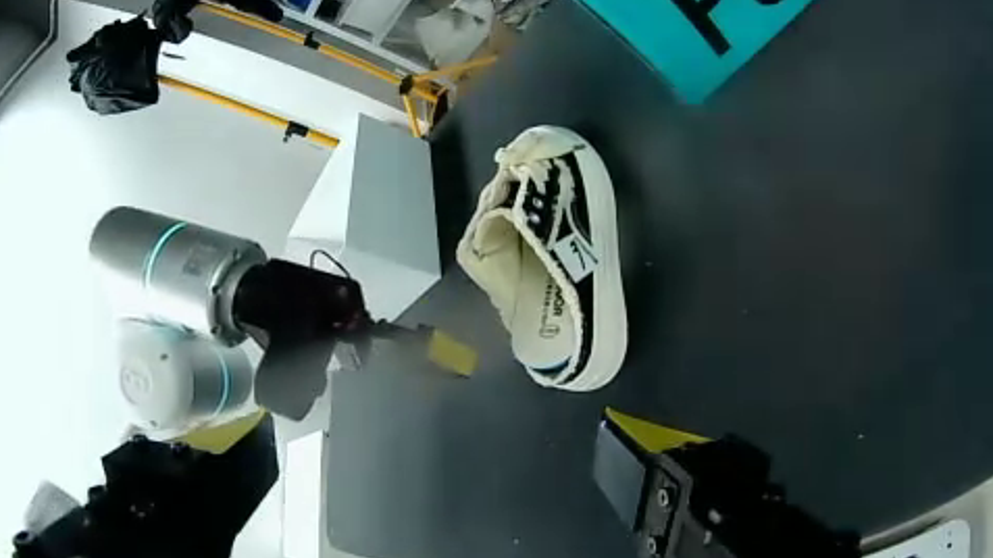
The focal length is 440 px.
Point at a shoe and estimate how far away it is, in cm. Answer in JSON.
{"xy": [550, 261], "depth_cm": 30.4}
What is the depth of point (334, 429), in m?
0.774
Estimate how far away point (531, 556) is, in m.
0.317
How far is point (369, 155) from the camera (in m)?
0.643
